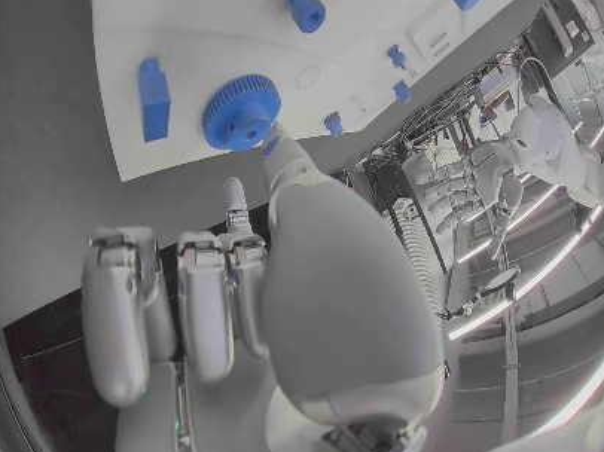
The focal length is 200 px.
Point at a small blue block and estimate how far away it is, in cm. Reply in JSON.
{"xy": [155, 100], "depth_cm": 6.7}
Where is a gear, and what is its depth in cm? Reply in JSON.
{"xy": [241, 109], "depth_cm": 12.5}
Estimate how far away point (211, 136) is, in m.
0.130
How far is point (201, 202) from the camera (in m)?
0.283
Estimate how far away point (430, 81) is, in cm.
31.9
